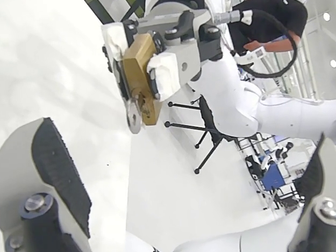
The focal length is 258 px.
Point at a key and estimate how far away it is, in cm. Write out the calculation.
Pixel: (133, 118)
Edge pixels: (131, 98), (136, 133)
Size in pixels = √((136 − 131)² + (133 − 98)²) = 35 px
Physical size ≈ 2.0 cm
Depth = focal length × physical size ÷ size in pixels = 258 × 2.0 ÷ 35 = 14.7 cm
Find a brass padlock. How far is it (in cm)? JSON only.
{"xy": [138, 61], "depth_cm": 12.9}
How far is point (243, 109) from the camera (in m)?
0.543
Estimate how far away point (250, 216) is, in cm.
446.0
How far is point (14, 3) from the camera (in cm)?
36.7
